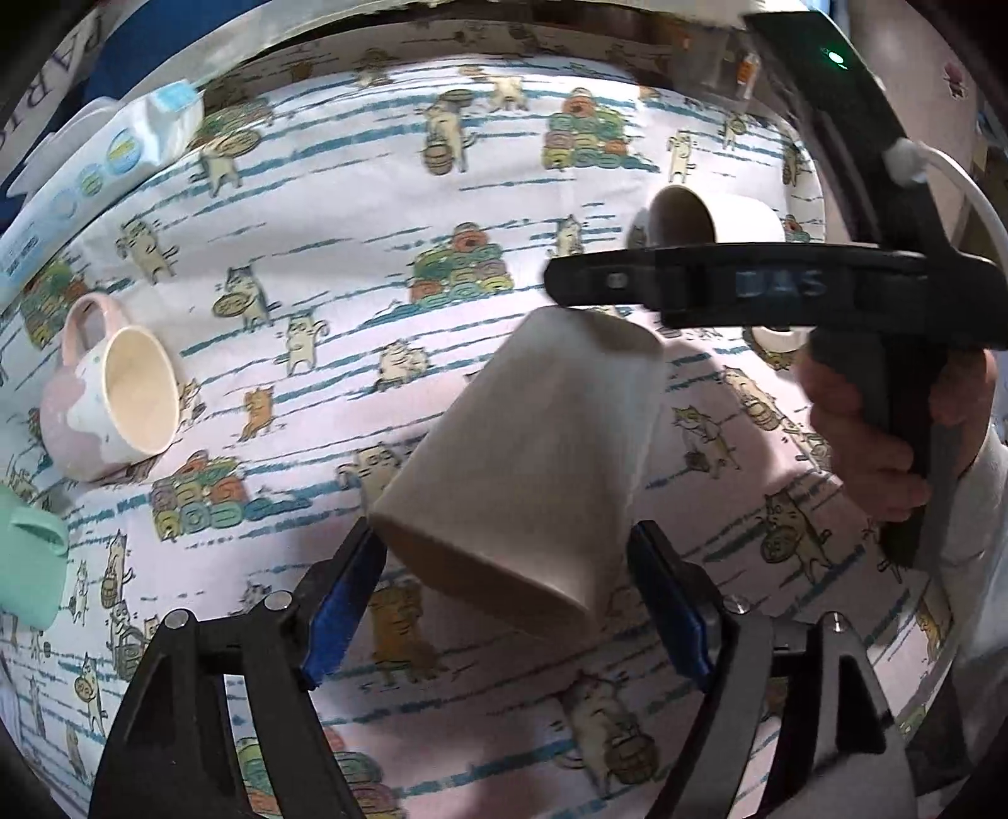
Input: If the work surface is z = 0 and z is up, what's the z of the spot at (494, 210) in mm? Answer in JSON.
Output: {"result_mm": 55}
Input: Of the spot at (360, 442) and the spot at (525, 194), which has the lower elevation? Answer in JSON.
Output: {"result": "spot at (360, 442)"}
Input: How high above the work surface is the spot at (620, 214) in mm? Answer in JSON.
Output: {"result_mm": 40}
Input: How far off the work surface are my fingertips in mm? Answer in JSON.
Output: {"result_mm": 22}
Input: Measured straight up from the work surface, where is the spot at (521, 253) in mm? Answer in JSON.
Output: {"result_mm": 17}
